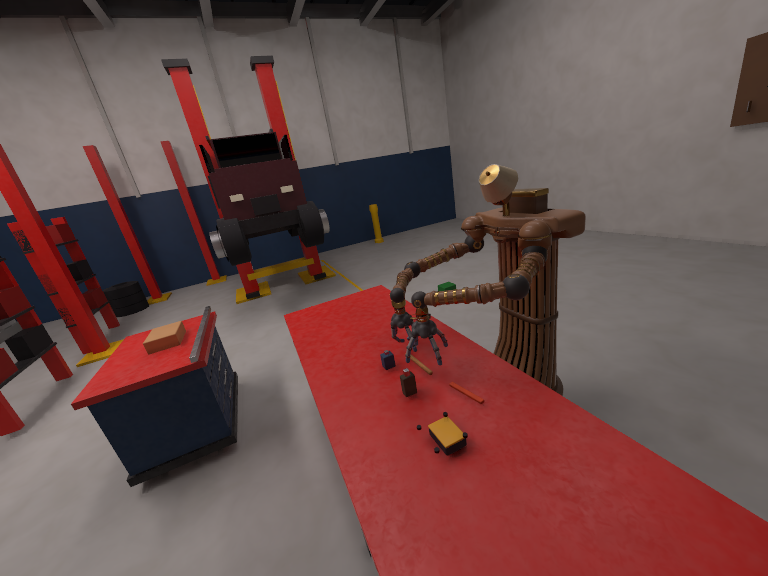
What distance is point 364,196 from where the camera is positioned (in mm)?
8950

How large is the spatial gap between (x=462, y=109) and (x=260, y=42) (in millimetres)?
5297

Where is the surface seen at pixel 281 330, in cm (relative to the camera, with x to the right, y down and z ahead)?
(-143.6, 59.5, 436.1)

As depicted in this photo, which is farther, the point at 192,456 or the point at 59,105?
the point at 59,105

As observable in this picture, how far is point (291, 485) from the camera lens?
80.83 inches

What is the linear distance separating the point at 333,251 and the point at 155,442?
6881mm

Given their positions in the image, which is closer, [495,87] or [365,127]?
[495,87]

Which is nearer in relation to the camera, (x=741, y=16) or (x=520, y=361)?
(x=520, y=361)

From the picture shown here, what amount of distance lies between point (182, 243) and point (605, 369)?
8418 millimetres

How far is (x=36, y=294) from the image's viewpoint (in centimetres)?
660.7

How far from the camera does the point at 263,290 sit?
614.6 cm

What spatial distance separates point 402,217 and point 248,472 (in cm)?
831.6

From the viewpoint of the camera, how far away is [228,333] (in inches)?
180.10

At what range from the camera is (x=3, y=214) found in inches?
240.52

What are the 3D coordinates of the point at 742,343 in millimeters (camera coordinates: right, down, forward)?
(2979, 461, 2588)

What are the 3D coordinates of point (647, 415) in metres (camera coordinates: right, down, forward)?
(1.775, 0.859, 2.097)

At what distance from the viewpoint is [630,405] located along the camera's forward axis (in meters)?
2.196

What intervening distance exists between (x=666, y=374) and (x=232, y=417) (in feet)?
11.348

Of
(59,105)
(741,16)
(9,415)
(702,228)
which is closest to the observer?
(9,415)

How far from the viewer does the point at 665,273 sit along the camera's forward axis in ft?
13.193

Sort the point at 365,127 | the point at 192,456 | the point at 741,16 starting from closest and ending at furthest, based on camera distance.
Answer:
the point at 192,456 → the point at 741,16 → the point at 365,127

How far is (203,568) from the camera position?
1673mm

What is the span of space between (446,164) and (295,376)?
338.00 inches
